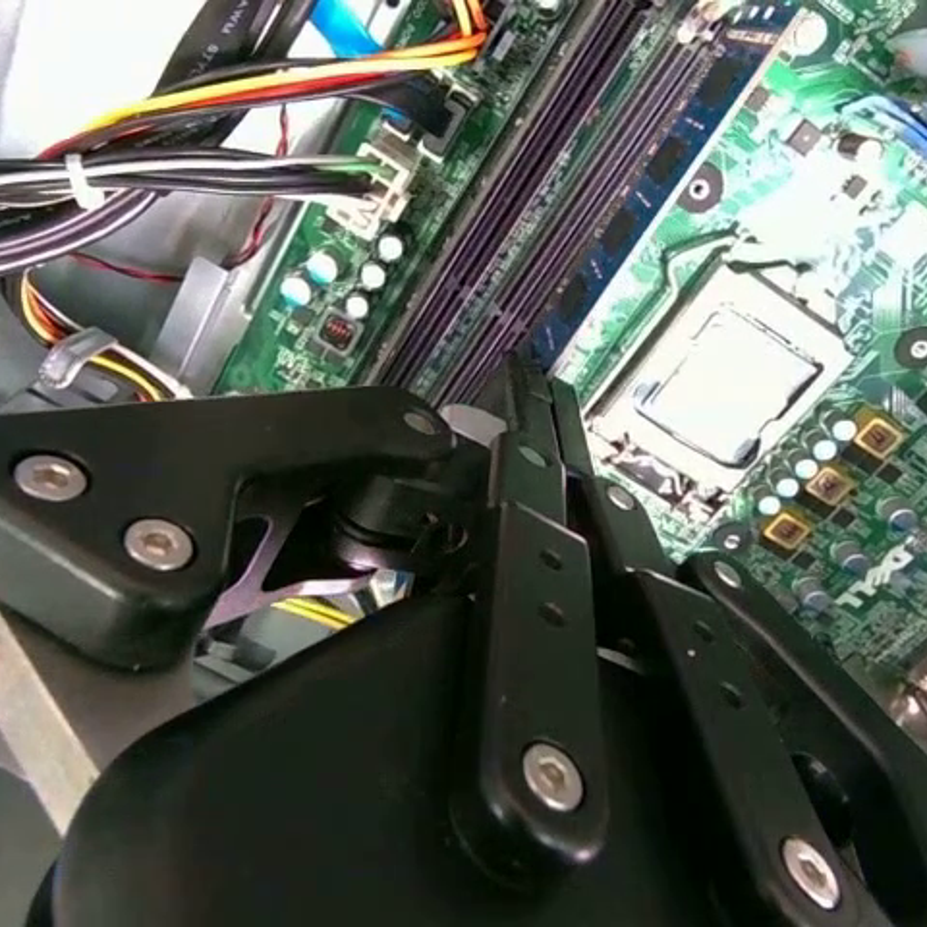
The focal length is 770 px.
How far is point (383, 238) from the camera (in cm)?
18.7
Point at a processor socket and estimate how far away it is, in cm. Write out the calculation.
Location: (734, 365)
Edge pixels: (657, 459), (790, 299)
Size in the image = √((790 - 657)² + (459 - 299)²) = 208 px
True size ≈ 5.5 cm
Distance = focal length · true size / size in the image = 770 · 5.5 / 208 = 20.4 cm
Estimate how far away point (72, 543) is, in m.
0.07
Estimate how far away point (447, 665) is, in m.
0.08
